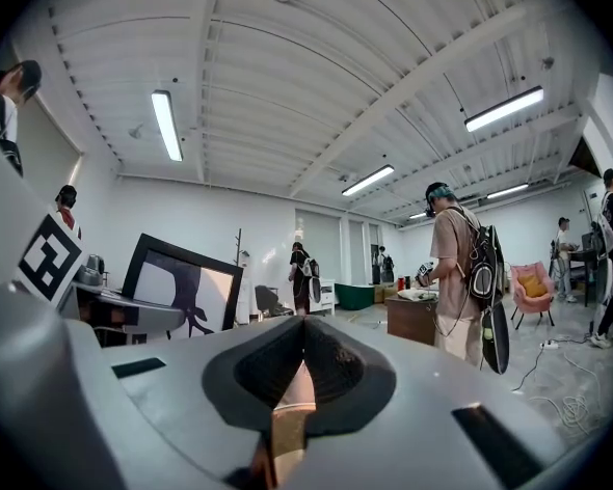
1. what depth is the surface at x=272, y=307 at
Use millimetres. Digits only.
2051
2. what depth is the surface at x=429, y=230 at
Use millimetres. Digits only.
4268
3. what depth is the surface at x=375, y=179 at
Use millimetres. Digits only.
2479
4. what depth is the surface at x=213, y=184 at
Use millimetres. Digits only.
2782
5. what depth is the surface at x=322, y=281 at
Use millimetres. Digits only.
3333
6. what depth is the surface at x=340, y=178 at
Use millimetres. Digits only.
2495
